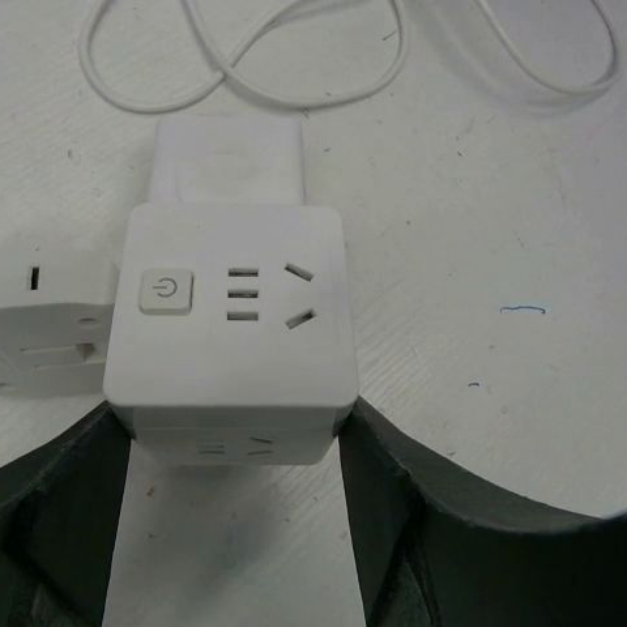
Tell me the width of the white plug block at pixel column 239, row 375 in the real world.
About 5.8 cm.
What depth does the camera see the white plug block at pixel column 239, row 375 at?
About 11.6 cm.
